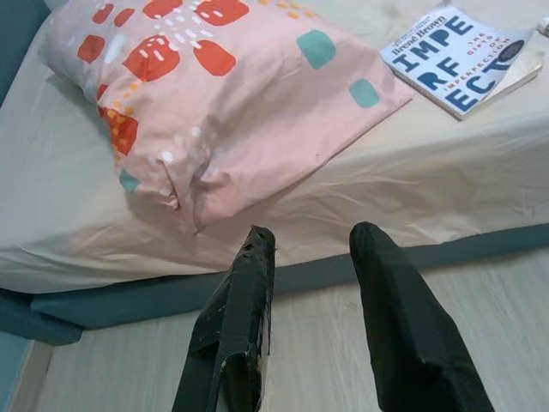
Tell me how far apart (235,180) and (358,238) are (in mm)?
421

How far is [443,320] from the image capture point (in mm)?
67

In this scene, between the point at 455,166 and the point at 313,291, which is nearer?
the point at 455,166

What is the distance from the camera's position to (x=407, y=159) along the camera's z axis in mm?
541

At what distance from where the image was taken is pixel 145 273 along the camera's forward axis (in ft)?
2.025

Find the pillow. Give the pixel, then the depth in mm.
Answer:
(224,103), 484 mm

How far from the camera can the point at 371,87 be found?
59.4 cm

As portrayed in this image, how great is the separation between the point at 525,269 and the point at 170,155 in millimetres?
845

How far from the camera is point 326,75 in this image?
1.799 feet

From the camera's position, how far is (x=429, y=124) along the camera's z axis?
554mm

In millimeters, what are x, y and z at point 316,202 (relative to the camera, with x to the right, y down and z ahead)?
(66, -4, 573)

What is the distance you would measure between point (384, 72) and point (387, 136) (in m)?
0.134

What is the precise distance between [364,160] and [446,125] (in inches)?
5.62

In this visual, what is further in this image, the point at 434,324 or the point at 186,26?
the point at 186,26

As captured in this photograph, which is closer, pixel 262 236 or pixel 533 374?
pixel 262 236

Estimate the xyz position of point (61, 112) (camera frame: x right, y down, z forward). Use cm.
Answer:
(-50.2, -21.6, 81.2)

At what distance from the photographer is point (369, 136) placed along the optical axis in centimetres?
56.3

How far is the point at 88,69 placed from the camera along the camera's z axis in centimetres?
54.7
